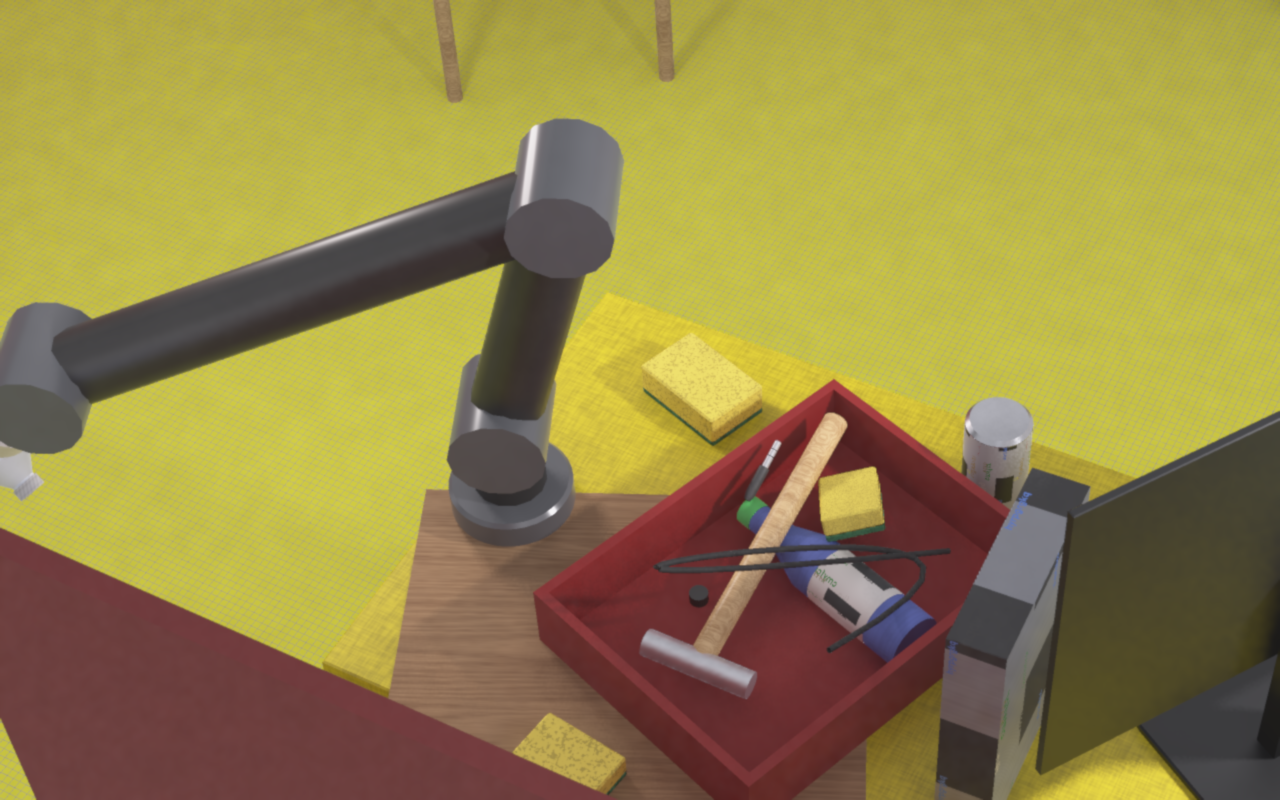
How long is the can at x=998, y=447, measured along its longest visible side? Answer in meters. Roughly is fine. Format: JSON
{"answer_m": 0.1}
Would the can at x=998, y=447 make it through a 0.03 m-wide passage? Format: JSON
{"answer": false}
